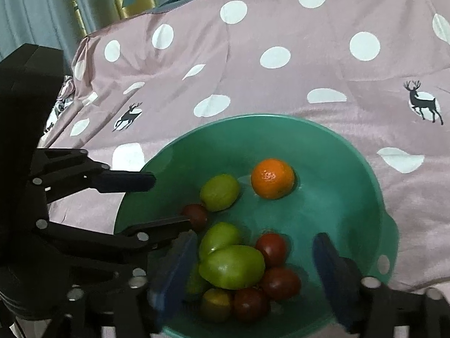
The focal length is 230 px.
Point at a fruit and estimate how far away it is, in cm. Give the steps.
Location: (219, 193)
Opposite edges: (203, 203), (237, 181)
Span in pixels = sqrt((237 - 203)**2 + (203 - 181)**2) = 40 px
True span ~ 4.2 cm
Depth = focal length * true span / span in pixels = 230 * 4.2 / 40 = 24.1 cm
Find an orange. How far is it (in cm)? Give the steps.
Location: (273, 176)
Opposite edges: (250, 178), (294, 178)
Span in pixels = 294 - 250 = 44 px
True span ~ 4.4 cm
Depth = focal length * true span / span in pixels = 230 * 4.4 / 44 = 23.0 cm
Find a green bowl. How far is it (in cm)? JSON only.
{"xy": [335, 196], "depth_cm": 20.8}
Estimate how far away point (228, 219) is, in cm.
23.6
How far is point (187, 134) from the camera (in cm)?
22.3
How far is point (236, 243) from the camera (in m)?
0.191
